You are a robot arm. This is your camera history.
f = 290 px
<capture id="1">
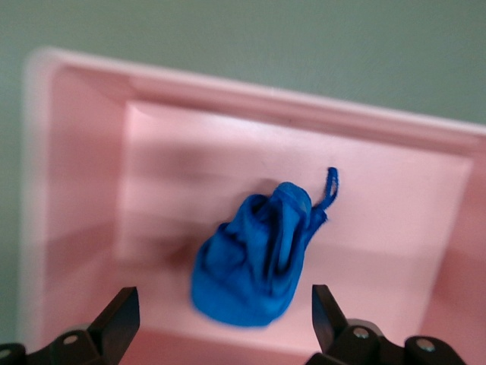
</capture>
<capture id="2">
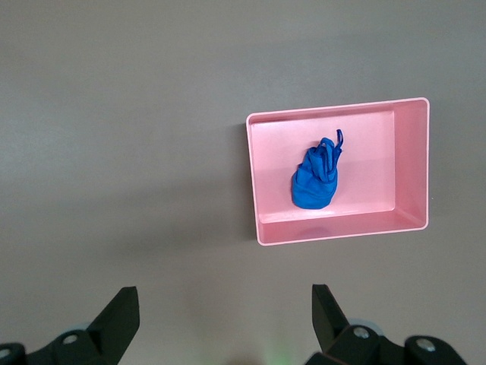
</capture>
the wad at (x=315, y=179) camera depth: 0.600 metres
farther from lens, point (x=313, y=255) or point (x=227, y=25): point (x=313, y=255)
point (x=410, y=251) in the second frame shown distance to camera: 0.660 metres
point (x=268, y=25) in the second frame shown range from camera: 0.573 metres
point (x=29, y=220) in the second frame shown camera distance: 0.634 metres
